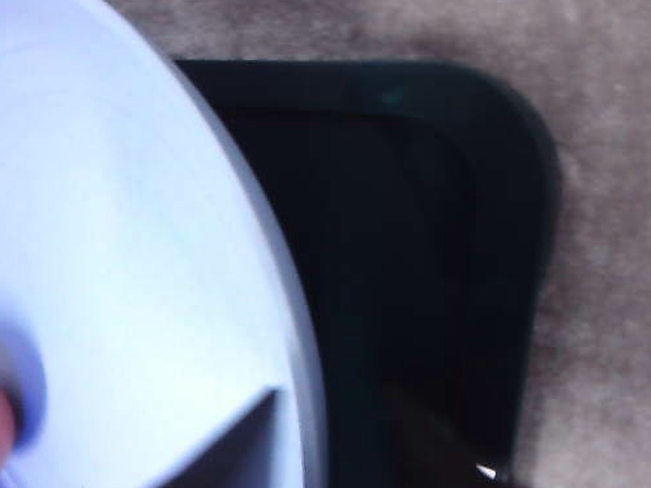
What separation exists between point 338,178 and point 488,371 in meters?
0.05

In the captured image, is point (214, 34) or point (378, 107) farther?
point (214, 34)

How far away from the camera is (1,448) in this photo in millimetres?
191

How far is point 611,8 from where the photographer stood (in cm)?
9.6

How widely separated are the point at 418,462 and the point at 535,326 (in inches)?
1.50

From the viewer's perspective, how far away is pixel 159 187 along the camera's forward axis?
0.456 ft

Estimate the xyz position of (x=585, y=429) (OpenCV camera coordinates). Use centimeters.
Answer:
(4.8, 3.5, 10.9)

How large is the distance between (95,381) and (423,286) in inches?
4.08

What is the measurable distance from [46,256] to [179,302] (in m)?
0.05

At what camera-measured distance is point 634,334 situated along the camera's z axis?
0.335 ft

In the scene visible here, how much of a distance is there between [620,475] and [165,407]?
4.19 inches

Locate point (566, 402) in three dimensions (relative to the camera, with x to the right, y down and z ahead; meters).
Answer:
(0.045, 0.030, 0.110)

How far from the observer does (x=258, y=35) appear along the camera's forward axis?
0.419 feet

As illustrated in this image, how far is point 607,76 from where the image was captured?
0.320 ft

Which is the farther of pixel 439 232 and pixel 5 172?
pixel 5 172

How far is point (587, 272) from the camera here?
0.342ft

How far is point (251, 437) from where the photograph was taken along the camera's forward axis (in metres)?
0.10

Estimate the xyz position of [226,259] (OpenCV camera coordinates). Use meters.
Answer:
(-0.022, 0.003, 0.133)

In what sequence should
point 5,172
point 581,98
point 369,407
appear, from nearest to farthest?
point 581,98, point 369,407, point 5,172

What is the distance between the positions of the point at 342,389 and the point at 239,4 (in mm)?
87

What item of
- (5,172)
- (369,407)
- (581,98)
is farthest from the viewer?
(5,172)

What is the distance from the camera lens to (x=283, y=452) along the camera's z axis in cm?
11.6

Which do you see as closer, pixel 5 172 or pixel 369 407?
pixel 369 407
